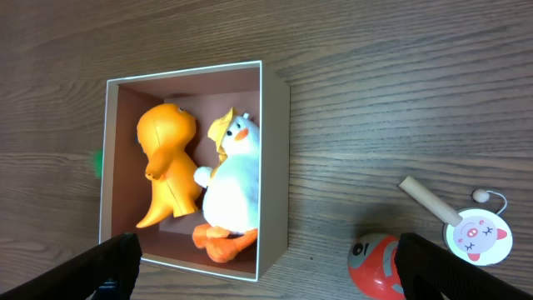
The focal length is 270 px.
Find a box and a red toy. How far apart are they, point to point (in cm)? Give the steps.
Box: at (210, 88), depth ≈ 32.7 cm
Red toy: at (372, 251), depth ≈ 23.2 cm
Difference across the image ≈ 22.6 cm
Depth difference = 32.7 − 23.2 = 9.5 cm
Straight-line distance = √(difference across the image² + depth difference²) = √(22.6² + 9.5²) = 24.5 cm
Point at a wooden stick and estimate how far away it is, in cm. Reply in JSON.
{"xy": [426, 198], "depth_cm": 25.0}
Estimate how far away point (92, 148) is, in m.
0.439
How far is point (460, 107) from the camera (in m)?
0.257
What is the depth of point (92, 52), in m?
0.451
